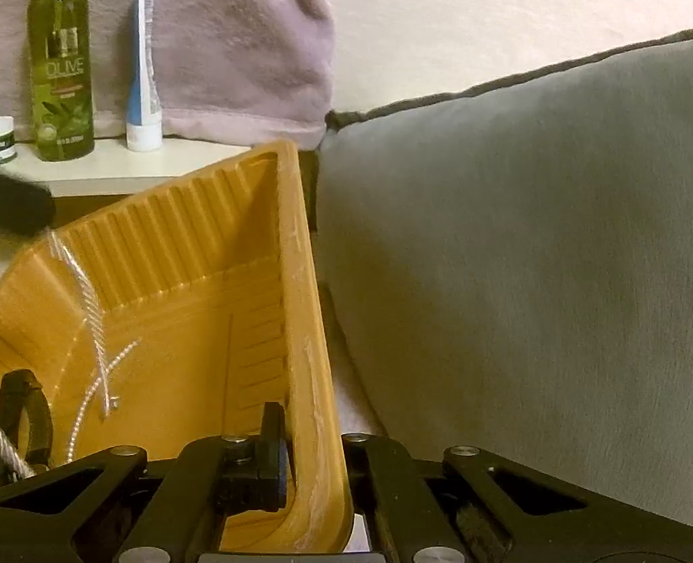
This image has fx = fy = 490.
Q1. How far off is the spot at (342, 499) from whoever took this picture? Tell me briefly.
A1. Roughly 9.0 centimeters from the viewpoint.

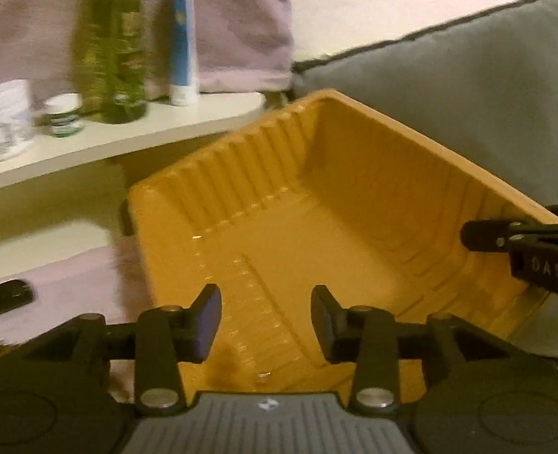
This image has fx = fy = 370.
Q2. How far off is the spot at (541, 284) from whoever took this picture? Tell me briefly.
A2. Roughly 12.5 centimeters from the viewpoint.

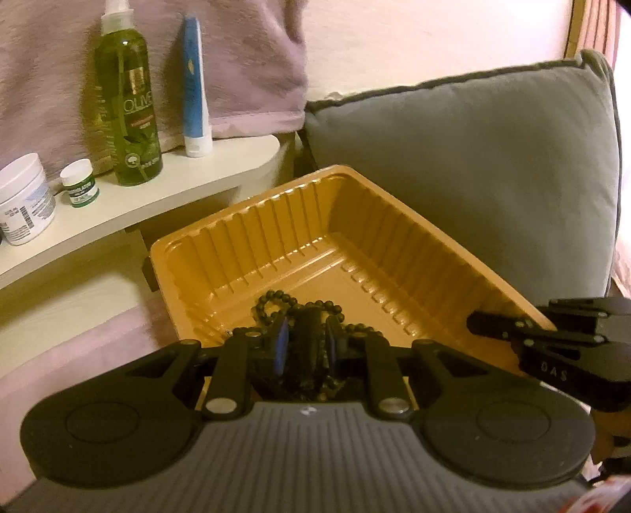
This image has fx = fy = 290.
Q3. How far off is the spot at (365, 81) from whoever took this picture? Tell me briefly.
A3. Roughly 40.6 centimeters from the viewpoint.

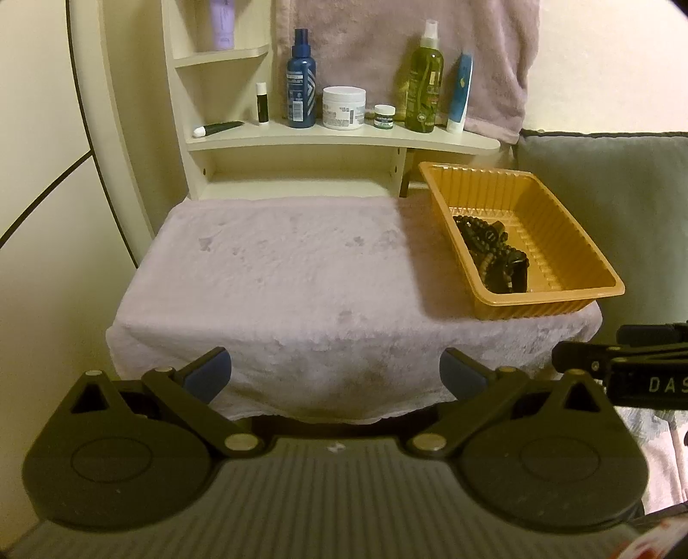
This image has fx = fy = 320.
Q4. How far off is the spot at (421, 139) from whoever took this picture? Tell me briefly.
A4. Roughly 41.4 centimeters from the viewpoint.

